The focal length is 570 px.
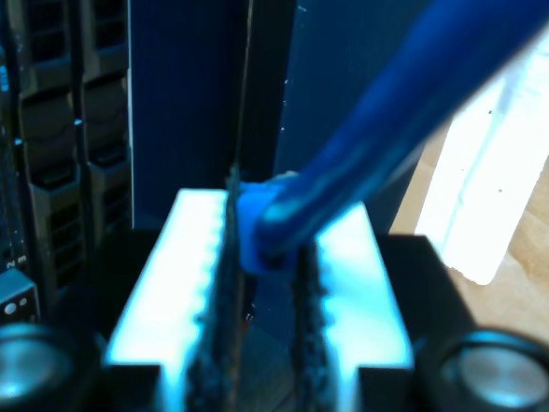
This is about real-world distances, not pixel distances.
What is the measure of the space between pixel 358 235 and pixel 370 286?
0.014 metres

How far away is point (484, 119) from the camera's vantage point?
276 millimetres

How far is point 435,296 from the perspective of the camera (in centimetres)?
7.9

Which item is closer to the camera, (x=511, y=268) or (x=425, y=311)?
(x=425, y=311)

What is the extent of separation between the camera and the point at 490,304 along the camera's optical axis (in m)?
0.302

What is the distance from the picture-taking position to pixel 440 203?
0.305m

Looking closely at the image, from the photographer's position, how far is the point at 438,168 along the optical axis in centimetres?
30.0

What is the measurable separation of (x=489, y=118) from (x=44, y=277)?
222 mm

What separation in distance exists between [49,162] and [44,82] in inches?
1.35

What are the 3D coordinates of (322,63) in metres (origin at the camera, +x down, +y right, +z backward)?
(-0.089, 0.030, -0.359)

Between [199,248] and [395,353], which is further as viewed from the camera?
[199,248]

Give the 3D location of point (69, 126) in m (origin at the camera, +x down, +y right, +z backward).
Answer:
(-0.033, -0.086, -0.243)

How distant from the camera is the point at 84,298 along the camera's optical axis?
0.256 ft

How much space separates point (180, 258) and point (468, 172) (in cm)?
23.4

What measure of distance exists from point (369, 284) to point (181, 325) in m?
0.027

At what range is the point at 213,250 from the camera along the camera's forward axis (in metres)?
0.089

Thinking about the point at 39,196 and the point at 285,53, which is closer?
the point at 39,196

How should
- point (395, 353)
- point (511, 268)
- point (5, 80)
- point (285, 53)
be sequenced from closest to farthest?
1. point (395, 353)
2. point (5, 80)
3. point (511, 268)
4. point (285, 53)

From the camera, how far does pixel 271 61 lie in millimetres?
351

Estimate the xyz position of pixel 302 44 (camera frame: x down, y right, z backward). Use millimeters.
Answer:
(-102, 18, -362)

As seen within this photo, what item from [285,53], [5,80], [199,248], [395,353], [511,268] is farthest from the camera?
[285,53]

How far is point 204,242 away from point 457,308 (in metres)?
0.039

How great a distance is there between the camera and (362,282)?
81 mm
